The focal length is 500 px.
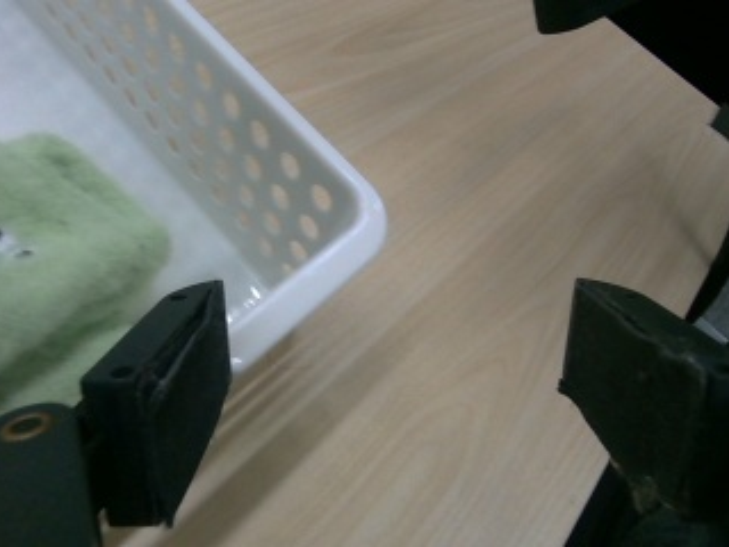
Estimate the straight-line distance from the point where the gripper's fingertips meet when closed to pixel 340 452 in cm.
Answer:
9.7

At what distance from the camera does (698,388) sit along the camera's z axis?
0.212ft

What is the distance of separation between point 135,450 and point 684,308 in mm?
310

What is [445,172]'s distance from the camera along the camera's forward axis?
28.2 cm

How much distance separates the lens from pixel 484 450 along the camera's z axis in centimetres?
20.7

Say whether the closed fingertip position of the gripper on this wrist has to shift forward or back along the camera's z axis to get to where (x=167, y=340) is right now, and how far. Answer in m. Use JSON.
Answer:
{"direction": "back", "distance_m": 0.041}

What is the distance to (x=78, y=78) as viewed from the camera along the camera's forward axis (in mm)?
233

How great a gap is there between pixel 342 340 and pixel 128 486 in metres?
0.146

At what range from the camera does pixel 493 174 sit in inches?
11.56

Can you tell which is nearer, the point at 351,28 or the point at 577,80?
the point at 351,28

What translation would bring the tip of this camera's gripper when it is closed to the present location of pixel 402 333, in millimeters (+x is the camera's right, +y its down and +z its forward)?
(8, 19, 108)

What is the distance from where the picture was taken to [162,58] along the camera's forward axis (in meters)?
0.178

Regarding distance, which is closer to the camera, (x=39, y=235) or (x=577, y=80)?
(x=39, y=235)

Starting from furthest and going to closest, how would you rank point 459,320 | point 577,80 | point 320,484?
point 577,80
point 459,320
point 320,484

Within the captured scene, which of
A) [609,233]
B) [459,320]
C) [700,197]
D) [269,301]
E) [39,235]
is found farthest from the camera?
[700,197]

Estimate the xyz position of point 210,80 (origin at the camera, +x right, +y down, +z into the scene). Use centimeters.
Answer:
(-5.1, -6.4, 16.4)

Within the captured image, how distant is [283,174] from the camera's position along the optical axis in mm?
163

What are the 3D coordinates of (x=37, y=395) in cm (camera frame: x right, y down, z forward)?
(-9.3, 3.5, 13.9)

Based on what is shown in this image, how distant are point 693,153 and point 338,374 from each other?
0.339 meters

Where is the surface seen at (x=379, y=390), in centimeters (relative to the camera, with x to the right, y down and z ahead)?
(0.6, 4.9, 20.5)

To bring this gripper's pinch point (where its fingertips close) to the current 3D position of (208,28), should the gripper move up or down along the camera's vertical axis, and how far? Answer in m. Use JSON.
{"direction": "up", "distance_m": 0.087}

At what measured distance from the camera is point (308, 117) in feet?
0.887

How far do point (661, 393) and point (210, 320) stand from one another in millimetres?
71

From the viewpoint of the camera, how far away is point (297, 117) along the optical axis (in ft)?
0.493

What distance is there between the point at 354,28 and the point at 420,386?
0.783 feet

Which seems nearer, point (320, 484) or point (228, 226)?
point (320, 484)

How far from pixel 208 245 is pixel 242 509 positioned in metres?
0.106
